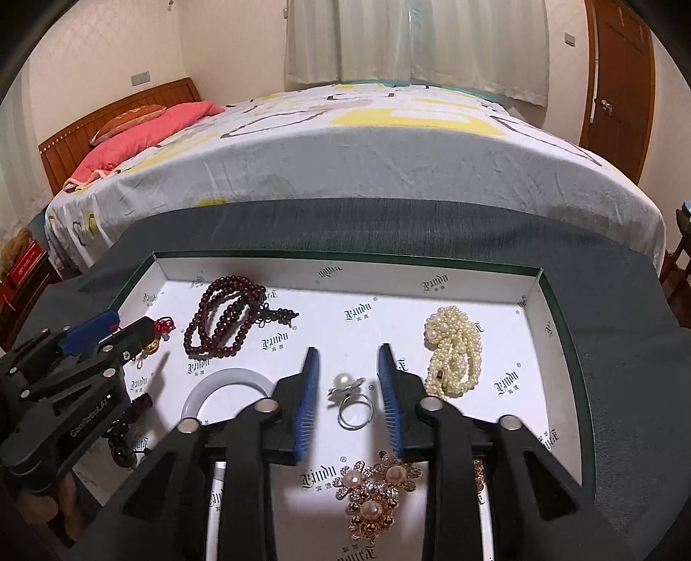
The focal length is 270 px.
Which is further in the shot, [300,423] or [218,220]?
[218,220]

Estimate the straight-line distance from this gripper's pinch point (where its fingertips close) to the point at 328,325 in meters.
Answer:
0.048

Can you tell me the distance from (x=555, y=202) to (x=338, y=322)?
33.0 centimetres

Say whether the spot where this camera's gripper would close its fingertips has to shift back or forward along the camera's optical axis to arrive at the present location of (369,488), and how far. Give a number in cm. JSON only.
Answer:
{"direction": "back", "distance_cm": 3.2}

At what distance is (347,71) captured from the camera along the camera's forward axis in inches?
46.29

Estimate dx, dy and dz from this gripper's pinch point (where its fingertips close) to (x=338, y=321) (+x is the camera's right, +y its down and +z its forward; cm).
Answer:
(-0.8, -1.5, 4.5)

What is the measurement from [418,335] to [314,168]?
267mm

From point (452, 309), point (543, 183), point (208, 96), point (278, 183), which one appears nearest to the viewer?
point (452, 309)

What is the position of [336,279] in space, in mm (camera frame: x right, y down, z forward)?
(-9, -7, 184)

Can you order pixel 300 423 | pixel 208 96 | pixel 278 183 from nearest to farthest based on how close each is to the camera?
pixel 300 423
pixel 278 183
pixel 208 96

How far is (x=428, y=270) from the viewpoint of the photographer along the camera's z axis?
6.58 inches

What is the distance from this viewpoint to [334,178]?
1.068ft

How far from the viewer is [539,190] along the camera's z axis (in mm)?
263

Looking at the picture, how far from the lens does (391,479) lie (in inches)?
3.90

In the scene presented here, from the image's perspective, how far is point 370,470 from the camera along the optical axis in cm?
10.6

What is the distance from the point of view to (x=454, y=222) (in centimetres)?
26.4

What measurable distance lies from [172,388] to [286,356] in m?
0.087

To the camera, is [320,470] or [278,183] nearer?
[320,470]

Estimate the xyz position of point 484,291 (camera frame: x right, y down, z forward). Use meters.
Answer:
(0.094, 0.002, 0.168)

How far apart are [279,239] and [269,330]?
4.85 inches

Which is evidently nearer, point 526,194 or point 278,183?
point 526,194

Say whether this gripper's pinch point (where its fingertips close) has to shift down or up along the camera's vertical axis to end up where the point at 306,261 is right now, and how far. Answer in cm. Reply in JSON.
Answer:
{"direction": "up", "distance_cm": 5.5}

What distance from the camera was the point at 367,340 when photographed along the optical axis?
162mm

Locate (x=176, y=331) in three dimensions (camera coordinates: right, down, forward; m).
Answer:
(-0.138, 0.034, 0.177)

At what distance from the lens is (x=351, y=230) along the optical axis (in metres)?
0.267

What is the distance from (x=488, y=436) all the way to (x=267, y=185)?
38.0cm

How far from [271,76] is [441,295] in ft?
6.322
